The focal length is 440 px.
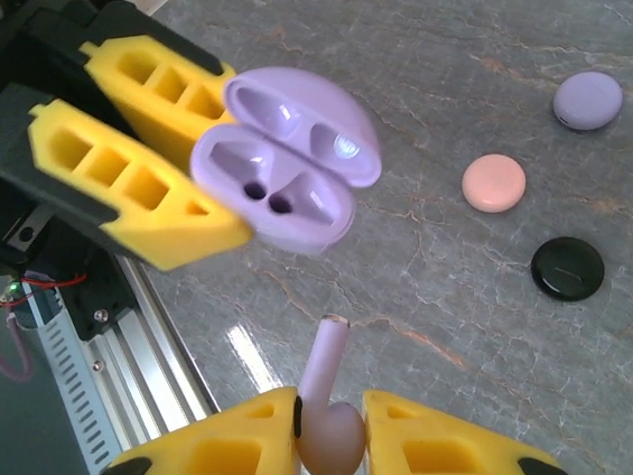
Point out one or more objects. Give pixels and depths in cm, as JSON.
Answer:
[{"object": "lavender earbud", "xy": [331, 434], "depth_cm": 8.3}, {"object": "open case", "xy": [287, 179], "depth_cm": 12.2}]

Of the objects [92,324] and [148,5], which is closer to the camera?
[92,324]

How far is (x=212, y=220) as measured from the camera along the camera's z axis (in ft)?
0.41

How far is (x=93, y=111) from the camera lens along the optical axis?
0.16 m

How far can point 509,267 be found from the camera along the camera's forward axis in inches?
13.55

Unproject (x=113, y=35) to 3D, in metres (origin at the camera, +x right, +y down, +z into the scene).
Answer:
(-0.061, -0.061, 0.133)

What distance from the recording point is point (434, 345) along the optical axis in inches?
13.59

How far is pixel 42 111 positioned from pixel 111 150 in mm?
21

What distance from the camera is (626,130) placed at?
34.5 centimetres

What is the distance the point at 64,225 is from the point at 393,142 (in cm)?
32.9

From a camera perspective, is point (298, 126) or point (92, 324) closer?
point (298, 126)

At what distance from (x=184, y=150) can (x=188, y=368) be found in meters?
0.32

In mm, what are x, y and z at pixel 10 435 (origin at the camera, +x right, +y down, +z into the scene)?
(-320, 207, 463)

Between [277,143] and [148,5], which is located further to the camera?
[148,5]

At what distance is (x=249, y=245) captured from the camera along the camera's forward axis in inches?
16.88

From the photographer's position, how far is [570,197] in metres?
0.34

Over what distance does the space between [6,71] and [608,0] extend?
464 mm

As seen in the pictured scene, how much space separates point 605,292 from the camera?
1.037ft
